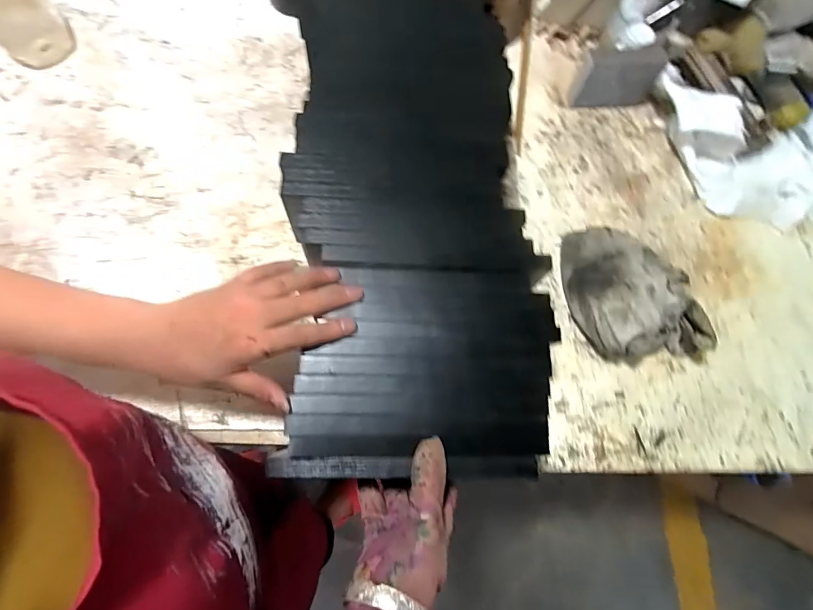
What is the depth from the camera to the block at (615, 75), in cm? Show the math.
Edge pixels: (573, 74), (664, 68)
Physical size across the line of sight ≈ 11.8 cm
Apparent size = √((664 - 573)² + (74 - 68)²) = 91 px
Focal length ≈ 420 px
Depth = focal length × physical size / apparent size = 420 × 11.8 / 91 = 54.5 cm
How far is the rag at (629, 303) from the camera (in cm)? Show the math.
Edge pixels: (569, 314), (706, 315)
Physical size across the line of sight ≈ 15.0 cm
Apparent size = √((706 - 569)² + (315 - 314)²) = 137 px
Depth = focal length × physical size / apparent size = 420 × 15.0 / 137 = 46.0 cm
